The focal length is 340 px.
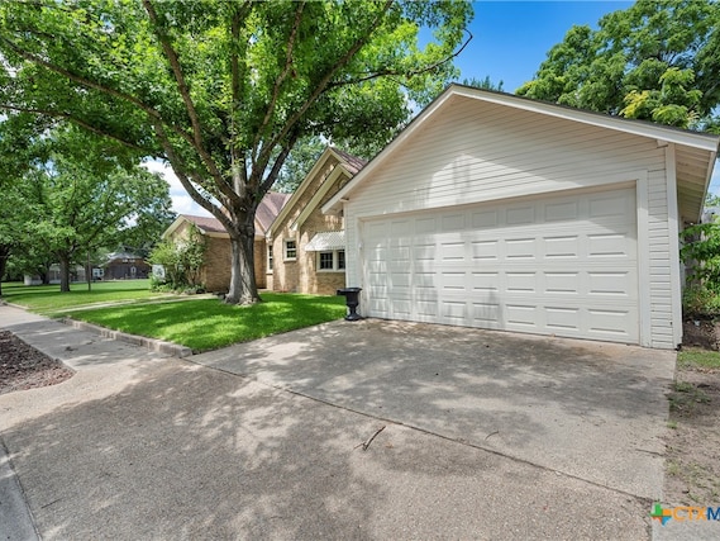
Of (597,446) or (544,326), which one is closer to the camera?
(597,446)

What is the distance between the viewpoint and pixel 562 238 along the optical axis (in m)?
6.30

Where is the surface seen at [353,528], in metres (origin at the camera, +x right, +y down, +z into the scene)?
(-0.04, 1.54, 2.02)

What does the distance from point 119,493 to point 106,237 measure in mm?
26698

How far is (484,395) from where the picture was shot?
3877mm

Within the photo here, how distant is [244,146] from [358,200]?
13.8 ft

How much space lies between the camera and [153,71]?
8036mm

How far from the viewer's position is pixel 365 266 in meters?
9.09

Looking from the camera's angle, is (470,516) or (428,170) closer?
(470,516)

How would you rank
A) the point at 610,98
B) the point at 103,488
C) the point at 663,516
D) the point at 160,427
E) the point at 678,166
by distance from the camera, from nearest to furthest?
the point at 663,516
the point at 103,488
the point at 160,427
the point at 678,166
the point at 610,98

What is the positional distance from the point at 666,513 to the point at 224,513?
8.90 ft

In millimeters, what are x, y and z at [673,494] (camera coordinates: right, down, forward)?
(2007, 1436, 2212)

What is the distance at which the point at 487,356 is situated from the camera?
537 cm

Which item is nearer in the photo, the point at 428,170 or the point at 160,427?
the point at 160,427

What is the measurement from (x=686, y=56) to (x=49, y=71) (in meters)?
24.9

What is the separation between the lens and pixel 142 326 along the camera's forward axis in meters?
8.30

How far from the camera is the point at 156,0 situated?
5.83 metres

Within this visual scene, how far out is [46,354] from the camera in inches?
264

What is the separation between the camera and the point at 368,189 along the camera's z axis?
870 cm

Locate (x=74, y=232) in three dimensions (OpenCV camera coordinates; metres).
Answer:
(-17.60, -2.33, 20.42)

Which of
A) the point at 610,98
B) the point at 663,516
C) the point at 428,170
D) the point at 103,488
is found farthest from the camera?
the point at 610,98

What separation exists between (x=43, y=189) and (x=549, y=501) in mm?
29585

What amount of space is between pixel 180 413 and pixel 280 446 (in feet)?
5.01
